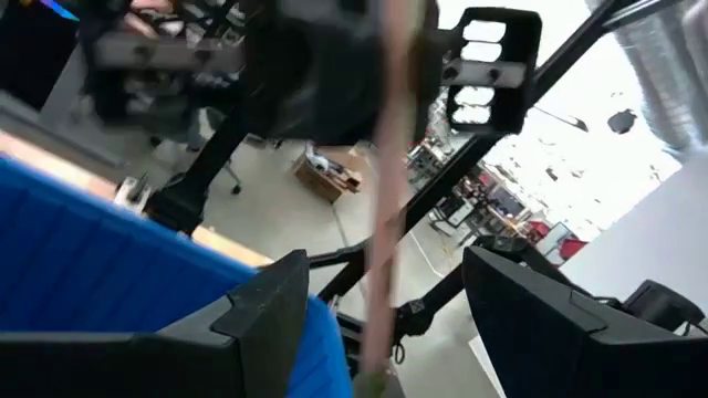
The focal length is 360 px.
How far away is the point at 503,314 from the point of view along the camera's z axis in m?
0.082

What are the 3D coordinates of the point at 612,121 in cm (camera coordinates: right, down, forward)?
(287.0, -91.0, 397.4)

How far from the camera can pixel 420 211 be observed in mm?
702

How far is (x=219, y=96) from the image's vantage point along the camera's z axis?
0.520 ft

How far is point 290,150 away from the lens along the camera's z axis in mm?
4311

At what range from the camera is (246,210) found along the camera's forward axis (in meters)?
2.709

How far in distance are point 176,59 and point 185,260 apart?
0.321 m

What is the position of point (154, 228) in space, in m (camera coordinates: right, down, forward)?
(-0.222, 0.029, 0.391)

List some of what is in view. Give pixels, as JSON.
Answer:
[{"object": "panel", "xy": [382, 221]}]

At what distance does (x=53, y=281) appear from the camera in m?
0.378

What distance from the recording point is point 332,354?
0.449 metres

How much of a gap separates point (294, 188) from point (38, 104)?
6.875 feet

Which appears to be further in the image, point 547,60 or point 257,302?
point 547,60

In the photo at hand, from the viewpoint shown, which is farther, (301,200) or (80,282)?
(301,200)

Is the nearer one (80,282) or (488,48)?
(488,48)

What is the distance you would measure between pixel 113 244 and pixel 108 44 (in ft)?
1.039

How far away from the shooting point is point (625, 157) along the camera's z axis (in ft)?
13.014

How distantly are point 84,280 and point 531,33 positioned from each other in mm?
467
